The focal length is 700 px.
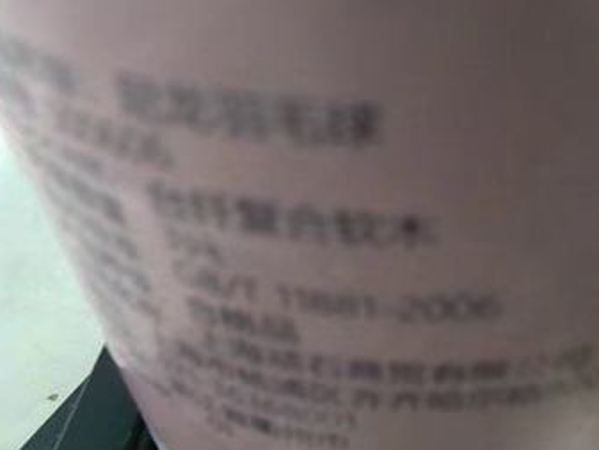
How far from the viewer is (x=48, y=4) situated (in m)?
0.04

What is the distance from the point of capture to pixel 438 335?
0.05m

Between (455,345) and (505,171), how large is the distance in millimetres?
15

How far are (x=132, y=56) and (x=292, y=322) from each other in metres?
0.02

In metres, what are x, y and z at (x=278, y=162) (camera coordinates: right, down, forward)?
(-0.001, -0.004, 0.043)

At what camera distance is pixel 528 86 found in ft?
0.12

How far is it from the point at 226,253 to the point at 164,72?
1.3 centimetres

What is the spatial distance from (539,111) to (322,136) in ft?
0.04

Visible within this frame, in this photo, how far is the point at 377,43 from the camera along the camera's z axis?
38 mm

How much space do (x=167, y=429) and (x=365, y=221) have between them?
0.03 m

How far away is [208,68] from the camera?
41mm

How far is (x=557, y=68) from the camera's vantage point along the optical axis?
0.04m

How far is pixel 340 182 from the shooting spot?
0.04 m

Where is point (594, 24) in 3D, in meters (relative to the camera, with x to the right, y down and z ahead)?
(0.016, -0.011, 0.036)

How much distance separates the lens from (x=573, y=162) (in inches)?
1.57

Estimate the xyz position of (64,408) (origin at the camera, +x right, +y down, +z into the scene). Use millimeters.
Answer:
(-22, 18, 69)

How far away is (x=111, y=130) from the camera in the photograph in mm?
48

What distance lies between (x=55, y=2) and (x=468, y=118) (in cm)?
2.6
